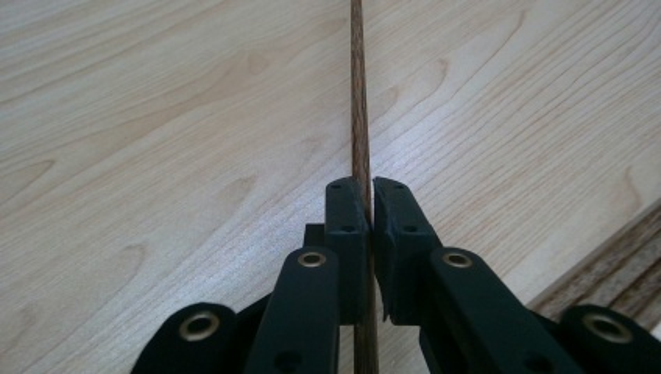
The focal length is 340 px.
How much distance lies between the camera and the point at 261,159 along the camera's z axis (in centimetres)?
15.1

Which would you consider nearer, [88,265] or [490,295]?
[490,295]

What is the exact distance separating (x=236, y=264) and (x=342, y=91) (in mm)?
96

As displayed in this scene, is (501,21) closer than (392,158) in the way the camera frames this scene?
No

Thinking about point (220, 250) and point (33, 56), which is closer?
point (220, 250)

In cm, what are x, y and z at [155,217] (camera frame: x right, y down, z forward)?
(-7.2, 1.2, 13.9)

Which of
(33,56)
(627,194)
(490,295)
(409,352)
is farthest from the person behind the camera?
(33,56)

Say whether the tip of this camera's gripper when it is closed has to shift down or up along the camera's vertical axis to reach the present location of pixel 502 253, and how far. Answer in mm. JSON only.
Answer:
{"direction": "down", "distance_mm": 18}

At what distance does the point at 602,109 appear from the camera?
0.16 metres

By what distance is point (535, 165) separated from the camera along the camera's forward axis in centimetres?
14.8

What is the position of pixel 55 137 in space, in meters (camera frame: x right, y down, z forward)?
(-0.129, -0.023, 0.157)

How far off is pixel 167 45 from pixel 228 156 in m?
0.08

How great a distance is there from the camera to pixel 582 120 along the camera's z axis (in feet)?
0.52

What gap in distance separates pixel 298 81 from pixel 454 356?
144 millimetres

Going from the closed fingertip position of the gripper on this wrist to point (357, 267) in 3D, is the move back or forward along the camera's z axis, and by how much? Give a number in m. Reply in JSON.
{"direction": "back", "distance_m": 0.035}

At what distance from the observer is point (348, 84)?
170 mm

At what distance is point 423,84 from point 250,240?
11.3 centimetres

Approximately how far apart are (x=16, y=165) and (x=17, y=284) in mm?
57

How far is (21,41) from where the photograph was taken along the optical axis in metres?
0.19

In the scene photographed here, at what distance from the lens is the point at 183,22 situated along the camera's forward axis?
0.633 ft

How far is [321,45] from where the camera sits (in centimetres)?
18.3

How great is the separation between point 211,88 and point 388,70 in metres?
0.09

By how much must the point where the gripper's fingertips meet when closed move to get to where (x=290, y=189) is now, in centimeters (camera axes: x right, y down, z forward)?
(-2.7, -0.7, 3.1)

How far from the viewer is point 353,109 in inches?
5.93

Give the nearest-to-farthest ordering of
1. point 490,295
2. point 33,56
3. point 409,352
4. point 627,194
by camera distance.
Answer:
point 490,295 → point 409,352 → point 627,194 → point 33,56

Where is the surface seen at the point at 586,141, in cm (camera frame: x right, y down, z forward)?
(11.7, -2.1, 15.4)

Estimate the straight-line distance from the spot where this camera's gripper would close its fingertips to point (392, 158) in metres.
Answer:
0.05
